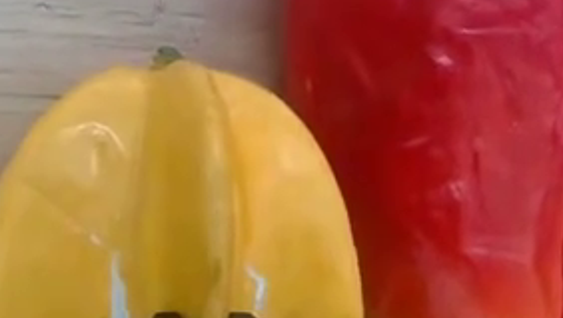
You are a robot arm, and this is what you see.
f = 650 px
[request] What depth would a depth sensor at the camera report for the red pepper near (x=424, y=101)?
[A] 28 centimetres [B] 20 centimetres [C] 14 centimetres
[reply] C
[request] Please give distance of the yellow ribbed star fruit near (x=164, y=205) from the red pepper near (x=424, y=101).
[A] 3 centimetres [B] 6 centimetres
[reply] B
[request] What depth would a depth sensor at the camera report for the yellow ribbed star fruit near (x=164, y=205)?
[A] 1 centimetre [B] 11 centimetres [C] 3 centimetres [D] 5 centimetres
[reply] B
[request] What is the depth value of point (x=380, y=217)?
[A] 15 centimetres [B] 8 centimetres
[reply] A
[request] Find the real distance, not the image one, between point (x=414, y=281) and point (x=214, y=101).
[A] 3 centimetres [B] 6 centimetres [C] 1 centimetre [D] 2 centimetres
[reply] B
